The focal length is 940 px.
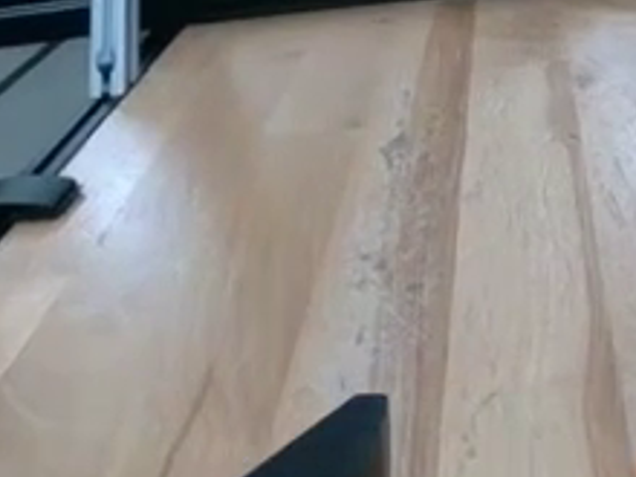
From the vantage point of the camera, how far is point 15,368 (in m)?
0.305

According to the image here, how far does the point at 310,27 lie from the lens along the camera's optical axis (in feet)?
1.818

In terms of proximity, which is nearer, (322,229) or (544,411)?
(544,411)

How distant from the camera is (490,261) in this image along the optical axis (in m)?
0.303

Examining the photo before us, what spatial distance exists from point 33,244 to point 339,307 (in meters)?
0.142

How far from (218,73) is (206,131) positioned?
7.6cm

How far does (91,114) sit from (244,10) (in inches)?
5.64

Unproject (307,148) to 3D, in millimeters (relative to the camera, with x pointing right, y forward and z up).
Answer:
(-3, 408, 38)

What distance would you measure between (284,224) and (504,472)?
155 millimetres

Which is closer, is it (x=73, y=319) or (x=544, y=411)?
(x=544, y=411)

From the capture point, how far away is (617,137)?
1.185ft

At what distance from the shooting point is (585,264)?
290 mm

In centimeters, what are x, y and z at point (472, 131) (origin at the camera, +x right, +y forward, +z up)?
(6.6, 39.2, 4.5)

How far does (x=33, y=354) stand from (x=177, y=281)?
0.171 feet

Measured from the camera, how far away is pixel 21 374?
30.1 cm

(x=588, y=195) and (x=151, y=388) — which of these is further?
(x=588, y=195)

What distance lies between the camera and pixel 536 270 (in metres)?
0.292

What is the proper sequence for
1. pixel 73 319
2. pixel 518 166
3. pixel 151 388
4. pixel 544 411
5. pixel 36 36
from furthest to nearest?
pixel 36 36 → pixel 518 166 → pixel 73 319 → pixel 151 388 → pixel 544 411

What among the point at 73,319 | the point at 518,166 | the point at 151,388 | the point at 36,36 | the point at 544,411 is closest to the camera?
the point at 544,411

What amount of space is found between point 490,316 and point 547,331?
0.020 meters

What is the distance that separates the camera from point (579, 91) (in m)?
0.407

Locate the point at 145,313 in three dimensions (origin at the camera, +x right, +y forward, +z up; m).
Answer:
(-0.055, 0.316, -0.025)

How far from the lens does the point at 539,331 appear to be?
10.46 inches
